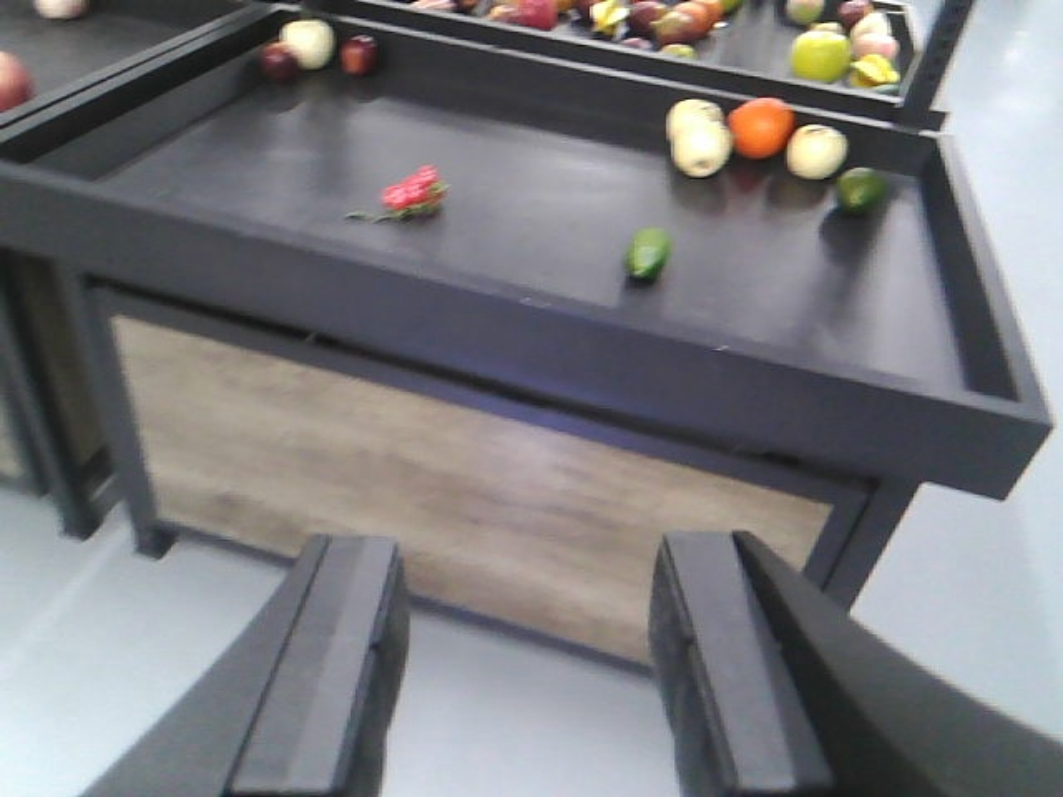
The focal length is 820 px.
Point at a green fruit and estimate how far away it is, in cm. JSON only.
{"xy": [861, 186], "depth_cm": 114.0}
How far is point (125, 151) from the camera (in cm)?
108.8
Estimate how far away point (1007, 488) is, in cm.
77.3
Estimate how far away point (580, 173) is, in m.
1.206
